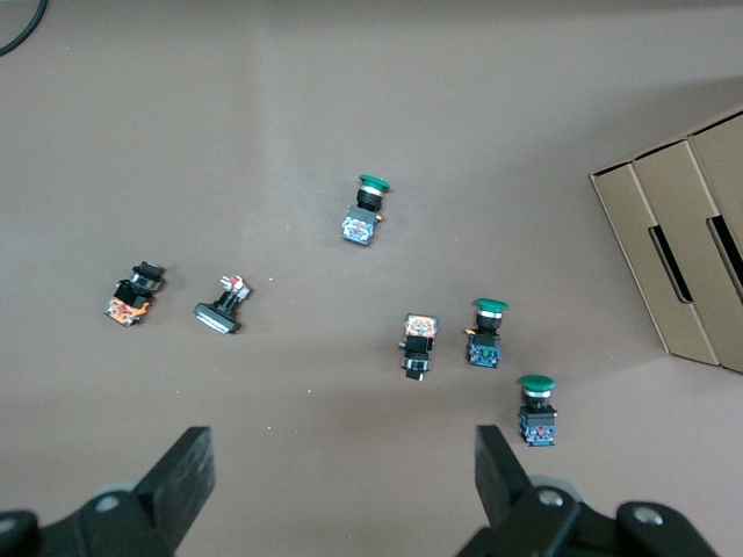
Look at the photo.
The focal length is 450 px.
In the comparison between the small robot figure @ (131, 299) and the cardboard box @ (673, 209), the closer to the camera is the cardboard box.
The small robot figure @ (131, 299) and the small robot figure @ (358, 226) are 27.6 cm apart.
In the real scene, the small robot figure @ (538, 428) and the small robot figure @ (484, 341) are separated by 11.8 cm, point to point.
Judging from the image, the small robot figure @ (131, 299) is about 7.7 cm long.
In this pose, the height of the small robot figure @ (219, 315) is 3.1 cm.
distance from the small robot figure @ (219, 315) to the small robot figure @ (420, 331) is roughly 23.4 cm
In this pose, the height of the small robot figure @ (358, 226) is 2.5 cm.
